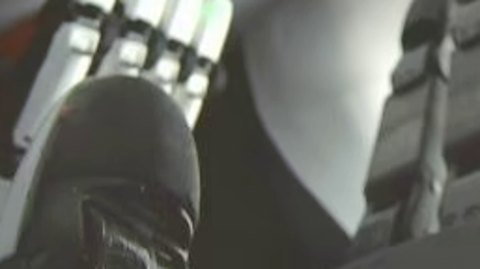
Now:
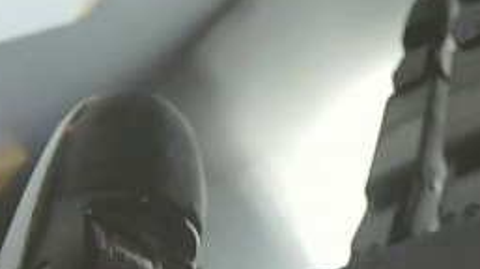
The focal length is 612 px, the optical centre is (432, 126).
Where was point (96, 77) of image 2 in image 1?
out of view
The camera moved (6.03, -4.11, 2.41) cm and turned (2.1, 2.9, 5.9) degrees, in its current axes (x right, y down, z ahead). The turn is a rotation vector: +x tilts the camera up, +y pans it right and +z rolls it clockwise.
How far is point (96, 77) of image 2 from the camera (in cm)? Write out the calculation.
Same point in image 1: out of view, so can't triangulate
Estimated depth ~ 41.0 cm
